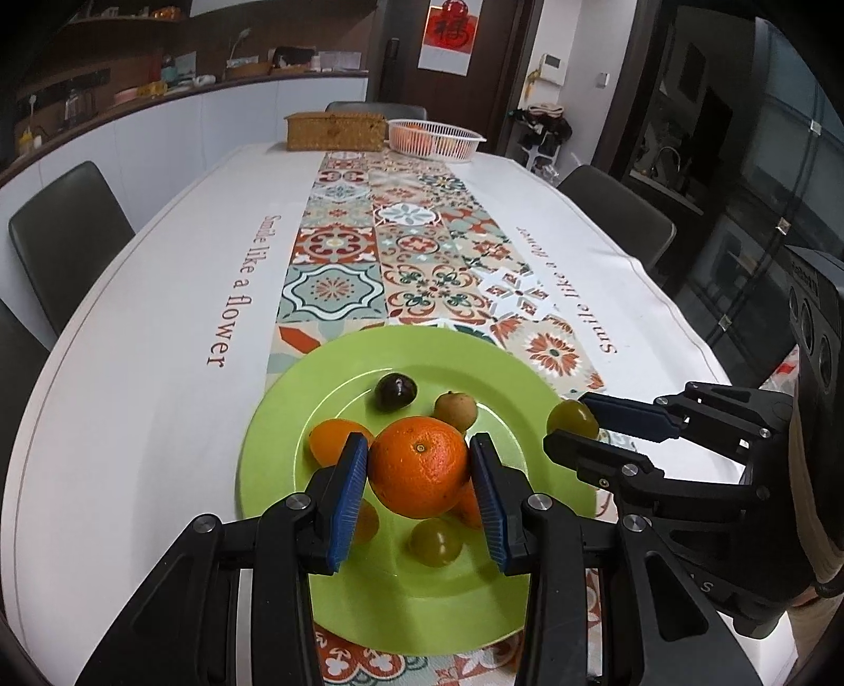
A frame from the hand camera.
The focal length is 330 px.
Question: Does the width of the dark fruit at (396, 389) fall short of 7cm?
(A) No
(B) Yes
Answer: (B) Yes

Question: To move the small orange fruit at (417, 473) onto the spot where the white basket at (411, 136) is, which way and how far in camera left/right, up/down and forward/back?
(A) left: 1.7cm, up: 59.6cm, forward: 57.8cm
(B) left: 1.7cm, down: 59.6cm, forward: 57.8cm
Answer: (A) left: 1.7cm, up: 59.6cm, forward: 57.8cm

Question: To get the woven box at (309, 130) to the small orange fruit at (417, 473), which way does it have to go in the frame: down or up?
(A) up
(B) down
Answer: (B) down

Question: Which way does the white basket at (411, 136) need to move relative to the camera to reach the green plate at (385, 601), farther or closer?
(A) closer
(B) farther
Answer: (A) closer

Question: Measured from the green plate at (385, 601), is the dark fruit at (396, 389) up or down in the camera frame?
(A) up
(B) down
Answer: (A) up

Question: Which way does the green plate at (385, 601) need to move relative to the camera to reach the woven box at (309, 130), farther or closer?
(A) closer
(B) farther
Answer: (B) farther

